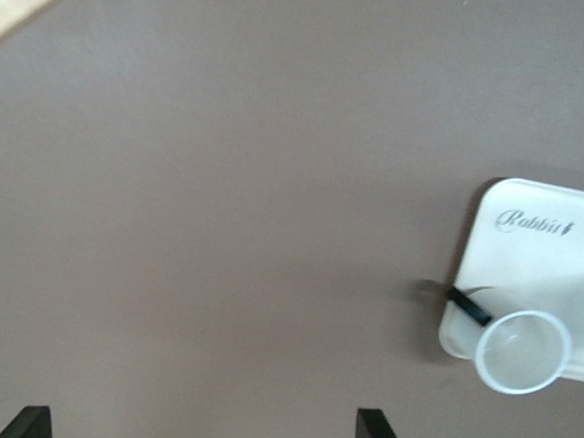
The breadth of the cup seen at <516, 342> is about 122 millimeters.
